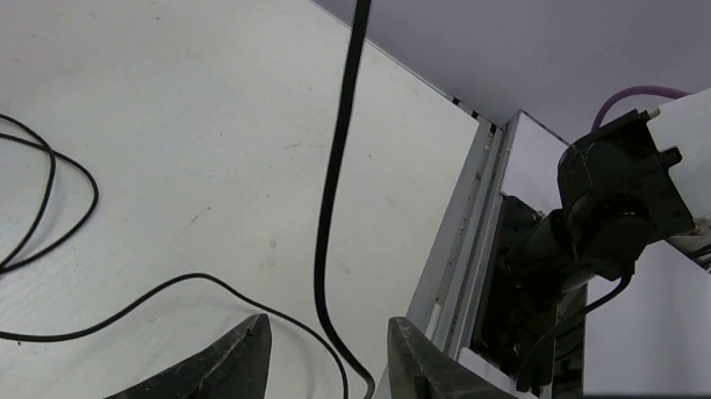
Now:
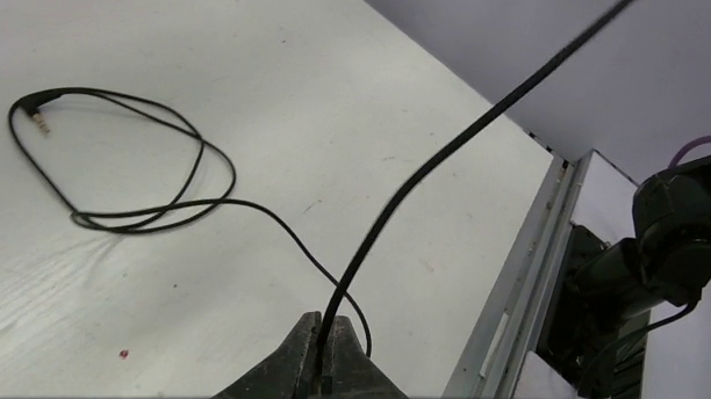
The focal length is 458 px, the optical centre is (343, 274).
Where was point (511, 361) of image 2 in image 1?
[445, 360]
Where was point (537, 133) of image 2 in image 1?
[461, 98]
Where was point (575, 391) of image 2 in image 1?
[514, 384]
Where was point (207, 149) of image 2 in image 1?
[59, 162]
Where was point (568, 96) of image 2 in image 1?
[489, 56]
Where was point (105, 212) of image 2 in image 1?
out of view
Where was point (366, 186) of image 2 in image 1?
[266, 182]
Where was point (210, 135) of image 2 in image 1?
[62, 144]
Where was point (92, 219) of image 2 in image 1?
out of view
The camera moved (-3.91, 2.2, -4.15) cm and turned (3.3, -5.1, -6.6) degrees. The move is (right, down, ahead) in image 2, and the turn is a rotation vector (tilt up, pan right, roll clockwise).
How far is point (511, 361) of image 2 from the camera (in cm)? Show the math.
Same point in image 1: (445, 360)
Lens distortion: small
With the camera's turn undone = (445, 360) rotated by (-3.3, 5.1, 6.6) degrees = (478, 404)
Parallax in y = 404 − 361 = 43 px
Pixels from centre = 404 − 274 = 130 px
Depth = (focal length × move down − pixels from centre × move ahead) ÷ parallax = (458 × 2.2 − 130 × (-4.15)) ÷ 43 = (1007.6 − (-539.5)) ÷ 43 = 1547.1 ÷ 43 = 36.0 cm
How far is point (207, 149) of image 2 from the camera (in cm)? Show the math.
Same point in image 1: (59, 162)
Lens distortion: small
With the camera's turn undone = (59, 162) rotated by (-3.3, 5.1, 6.6) degrees = (128, 167)
Parallax in x = 128 − 207 = -79 px
Pixels from centre = 128 − 343 = -215 px
Depth = (focal length × move right − pixels from centre × move ahead) ÷ parallax = (458 × (-3.91) − (-215) × (-4.15)) ÷ (-79) = (-1790.78 − 892.25) ÷ (-79) = -2683.03 ÷ (-79) = 34.0 cm
